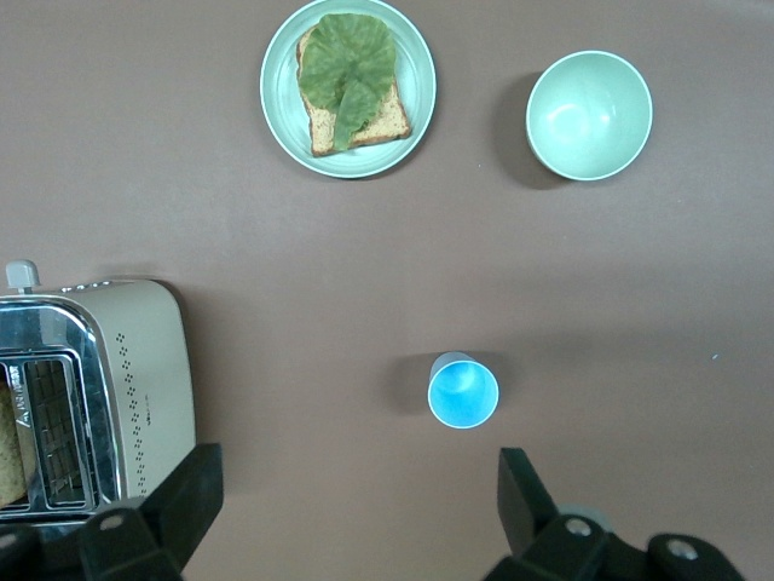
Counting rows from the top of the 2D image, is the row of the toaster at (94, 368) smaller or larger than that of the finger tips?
smaller
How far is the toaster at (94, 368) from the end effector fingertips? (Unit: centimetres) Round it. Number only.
35
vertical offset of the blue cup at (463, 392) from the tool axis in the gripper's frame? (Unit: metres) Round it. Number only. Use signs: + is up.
-0.10
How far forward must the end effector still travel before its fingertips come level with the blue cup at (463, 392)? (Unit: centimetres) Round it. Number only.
42
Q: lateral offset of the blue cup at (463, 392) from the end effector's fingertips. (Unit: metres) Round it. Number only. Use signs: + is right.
0.10
